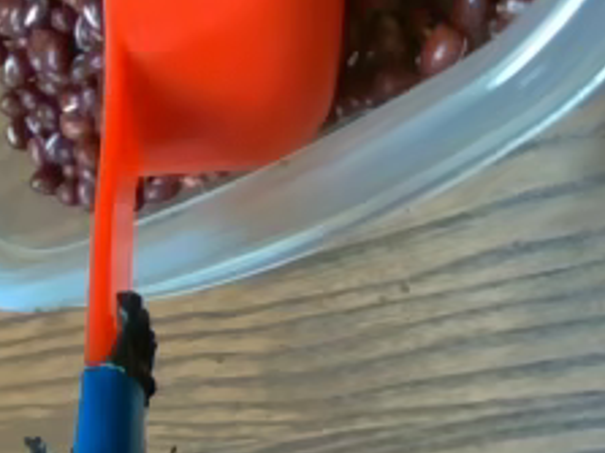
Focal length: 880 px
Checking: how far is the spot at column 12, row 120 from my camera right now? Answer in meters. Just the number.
0.183
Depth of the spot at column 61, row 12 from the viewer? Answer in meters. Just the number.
0.165
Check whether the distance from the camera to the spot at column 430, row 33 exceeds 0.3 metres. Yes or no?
No
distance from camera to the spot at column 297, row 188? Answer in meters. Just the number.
0.120
